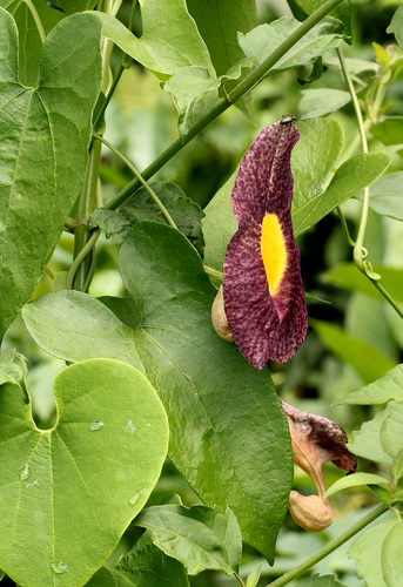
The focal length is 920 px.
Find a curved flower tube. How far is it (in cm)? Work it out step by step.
Pixel: (266, 254)
Edges: (263, 366), (270, 125)
Size in pixels = √((270 - 263)² + (366 - 125)²) = 241 px
Physical size ≈ 7.7 cm
Depth = focal length · physical size / size in pixels = 920 · 7.7 / 241 = 29.4 cm
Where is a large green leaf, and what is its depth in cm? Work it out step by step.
Pixel: (186, 377)
Edges: (120, 252), (284, 513)
Size in pixels = √((284 - 120)² + (513 - 252)²) = 308 px
Physical size ≈ 10.1 cm
Depth = focal length · physical size / size in pixels = 920 · 10.1 / 308 = 30.2 cm
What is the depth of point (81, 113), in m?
0.289
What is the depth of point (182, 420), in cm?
29.8
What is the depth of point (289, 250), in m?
0.307
